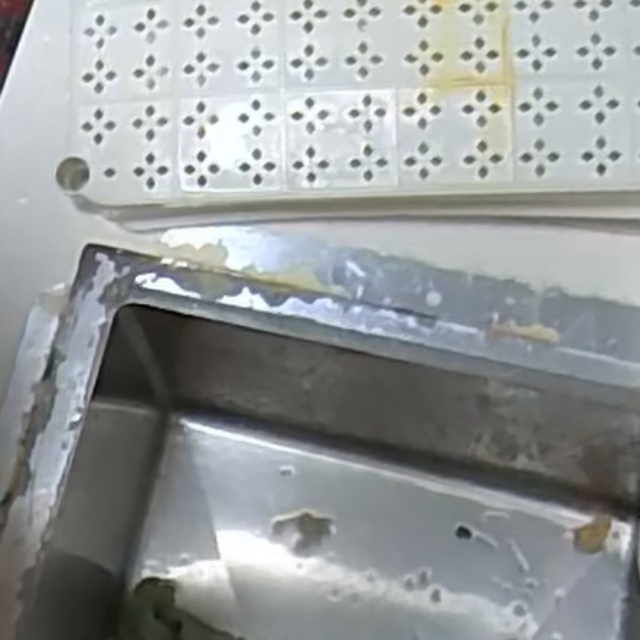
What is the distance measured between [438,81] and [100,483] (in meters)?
0.387

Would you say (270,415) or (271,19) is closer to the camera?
(271,19)

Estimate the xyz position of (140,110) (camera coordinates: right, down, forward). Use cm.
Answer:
(-9.2, -10.7, 52.8)

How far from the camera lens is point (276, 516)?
73.4 cm

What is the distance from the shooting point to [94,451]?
0.739m

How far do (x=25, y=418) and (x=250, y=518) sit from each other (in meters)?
0.244

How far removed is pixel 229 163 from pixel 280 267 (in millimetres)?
66

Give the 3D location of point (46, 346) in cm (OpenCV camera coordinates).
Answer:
(-14.3, 1.4, 54.4)

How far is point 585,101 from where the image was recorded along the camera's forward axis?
1.678 ft

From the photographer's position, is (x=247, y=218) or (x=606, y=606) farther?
(x=606, y=606)

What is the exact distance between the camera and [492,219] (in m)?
0.560

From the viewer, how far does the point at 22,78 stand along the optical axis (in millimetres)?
574

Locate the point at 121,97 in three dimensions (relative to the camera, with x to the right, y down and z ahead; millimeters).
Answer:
(-102, -115, 532)

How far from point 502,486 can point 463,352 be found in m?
0.207

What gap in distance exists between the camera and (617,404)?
0.547m

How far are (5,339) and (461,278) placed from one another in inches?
9.48

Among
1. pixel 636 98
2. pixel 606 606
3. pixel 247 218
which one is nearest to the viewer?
pixel 636 98

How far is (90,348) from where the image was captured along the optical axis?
1.788 ft

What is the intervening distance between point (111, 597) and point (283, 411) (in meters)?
0.165

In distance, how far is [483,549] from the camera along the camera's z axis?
0.725 metres

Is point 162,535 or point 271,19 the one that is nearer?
point 271,19

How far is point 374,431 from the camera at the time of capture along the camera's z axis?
28.14 inches

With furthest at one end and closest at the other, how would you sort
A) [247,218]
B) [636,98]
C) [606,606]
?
[606,606], [247,218], [636,98]
